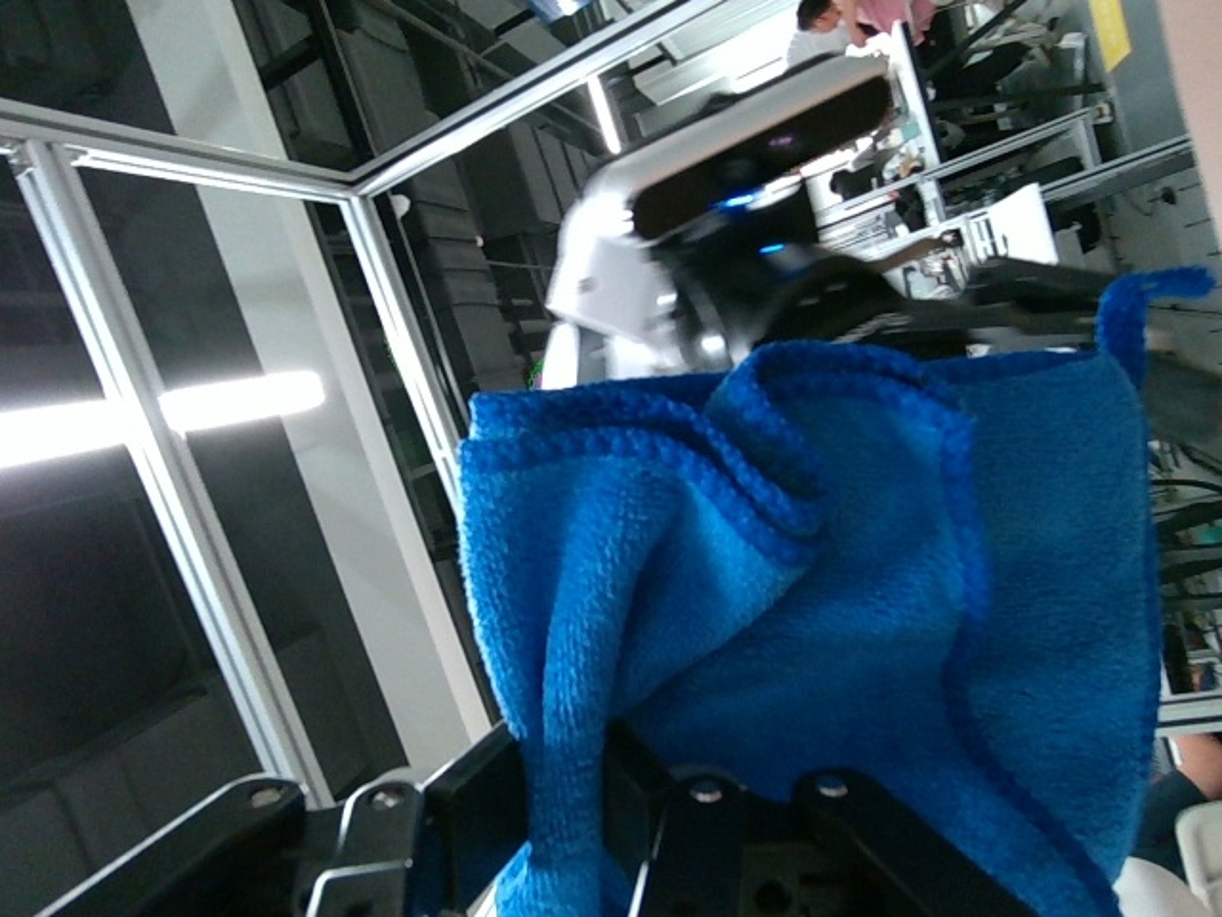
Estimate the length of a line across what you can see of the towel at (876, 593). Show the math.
Real size: about 12.0 cm
Edge pixels: (468, 593), (1156, 593)
Size in the image = 1156 - 468 = 688 px
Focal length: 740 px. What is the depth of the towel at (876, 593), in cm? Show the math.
Depth = focal length * real size / size in the image = 740 * 12.0 / 688 = 12.9 cm
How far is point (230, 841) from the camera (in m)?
0.091
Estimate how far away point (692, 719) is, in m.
0.122
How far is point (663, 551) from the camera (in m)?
0.117
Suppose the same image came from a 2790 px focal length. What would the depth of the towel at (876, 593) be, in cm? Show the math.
Depth = focal length * real size / size in the image = 2790 * 12.0 / 688 = 48.7 cm
